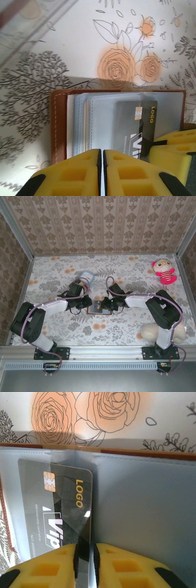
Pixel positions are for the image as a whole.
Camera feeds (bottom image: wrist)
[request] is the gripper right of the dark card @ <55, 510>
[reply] Yes.
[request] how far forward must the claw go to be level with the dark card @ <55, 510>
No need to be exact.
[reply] 1 cm.
